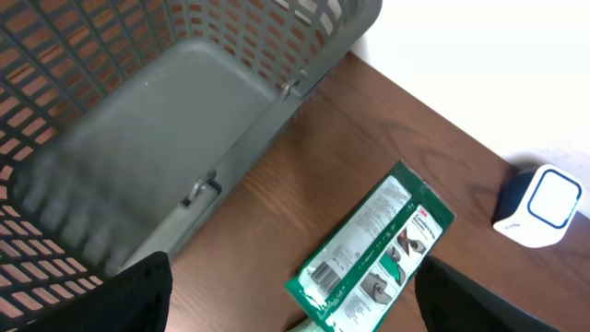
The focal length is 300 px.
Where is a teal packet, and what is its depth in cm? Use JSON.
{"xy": [351, 280], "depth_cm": 43.0}
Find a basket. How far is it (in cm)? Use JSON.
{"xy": [194, 73], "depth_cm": 50.6}
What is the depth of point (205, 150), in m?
0.468
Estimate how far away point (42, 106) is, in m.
0.383
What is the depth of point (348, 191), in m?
0.505
